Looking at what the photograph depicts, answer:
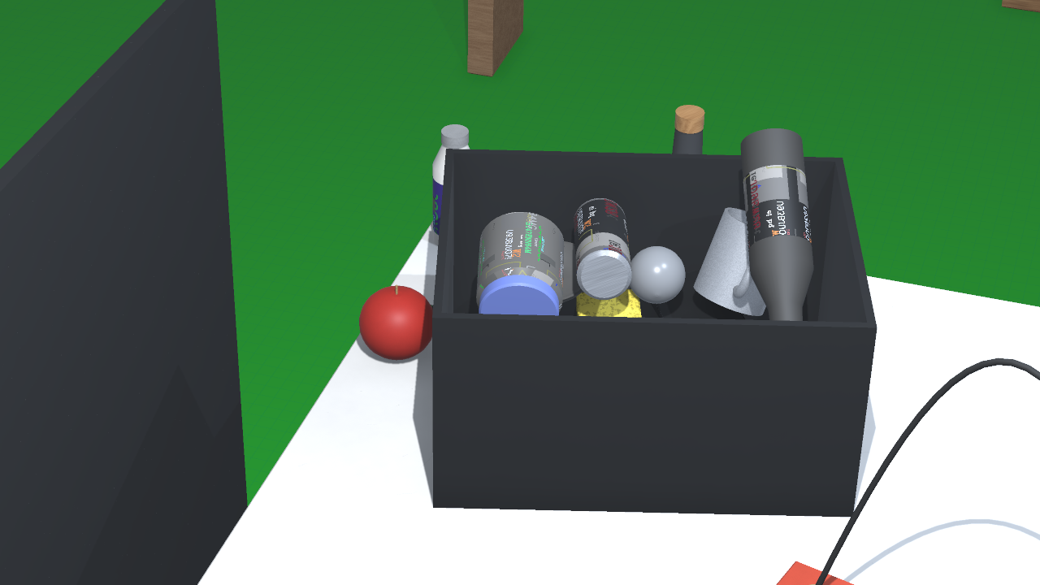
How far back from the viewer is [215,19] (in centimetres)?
260.3

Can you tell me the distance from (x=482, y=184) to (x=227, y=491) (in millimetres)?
790

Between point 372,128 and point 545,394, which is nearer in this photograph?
point 545,394

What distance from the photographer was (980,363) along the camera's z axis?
1.858 meters

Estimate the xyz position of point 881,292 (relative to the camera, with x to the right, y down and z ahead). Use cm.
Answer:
(39.6, 0.0, 248.8)

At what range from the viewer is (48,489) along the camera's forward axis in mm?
2397

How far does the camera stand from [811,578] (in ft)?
6.729

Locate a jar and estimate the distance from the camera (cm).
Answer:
(521,266), 215.7 cm

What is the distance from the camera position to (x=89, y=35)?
491.5 cm

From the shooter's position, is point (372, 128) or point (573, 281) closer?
point (573, 281)

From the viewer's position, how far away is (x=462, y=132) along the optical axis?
248.2cm

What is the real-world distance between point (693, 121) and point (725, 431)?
0.376m

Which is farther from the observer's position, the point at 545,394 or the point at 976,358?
the point at 976,358

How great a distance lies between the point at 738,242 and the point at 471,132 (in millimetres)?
2409

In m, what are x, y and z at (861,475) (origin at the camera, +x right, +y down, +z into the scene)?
(0.333, 0.179, 2.221)

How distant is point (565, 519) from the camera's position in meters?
2.158

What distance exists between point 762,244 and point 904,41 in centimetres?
292.2

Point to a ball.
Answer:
(656,275)

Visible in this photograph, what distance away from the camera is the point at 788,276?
212.8 cm
